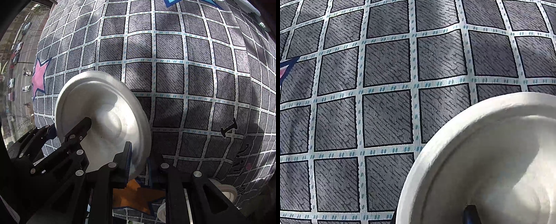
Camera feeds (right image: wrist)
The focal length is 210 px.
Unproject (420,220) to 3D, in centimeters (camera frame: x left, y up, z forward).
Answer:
(-0.1, -5.4, 9.3)

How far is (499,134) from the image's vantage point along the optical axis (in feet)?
0.350

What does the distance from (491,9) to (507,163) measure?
149mm

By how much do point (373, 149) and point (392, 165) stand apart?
2.0 centimetres

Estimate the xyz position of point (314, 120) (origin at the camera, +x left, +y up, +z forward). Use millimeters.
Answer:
(92, -3, 168)

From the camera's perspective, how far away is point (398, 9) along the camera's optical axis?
186mm

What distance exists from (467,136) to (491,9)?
147mm

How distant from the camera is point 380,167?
152 mm

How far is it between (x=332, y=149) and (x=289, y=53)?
0.416ft

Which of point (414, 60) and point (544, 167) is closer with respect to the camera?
point (544, 167)

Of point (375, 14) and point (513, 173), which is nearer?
point (513, 173)

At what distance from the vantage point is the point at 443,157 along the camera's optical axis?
0.320 feet

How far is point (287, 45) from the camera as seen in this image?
0.195 m

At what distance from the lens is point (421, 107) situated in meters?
0.160

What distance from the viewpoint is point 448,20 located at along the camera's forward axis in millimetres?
177

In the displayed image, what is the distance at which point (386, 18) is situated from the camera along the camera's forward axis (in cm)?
18.4

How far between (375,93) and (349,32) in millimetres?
76

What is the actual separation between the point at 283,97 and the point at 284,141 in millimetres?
44

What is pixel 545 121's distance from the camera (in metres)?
0.100

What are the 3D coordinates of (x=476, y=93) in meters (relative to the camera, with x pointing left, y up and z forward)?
(-0.045, 0.016, 0.158)

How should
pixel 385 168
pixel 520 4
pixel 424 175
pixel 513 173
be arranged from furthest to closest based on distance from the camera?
1. pixel 520 4
2. pixel 385 168
3. pixel 513 173
4. pixel 424 175

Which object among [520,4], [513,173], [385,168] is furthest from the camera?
[520,4]
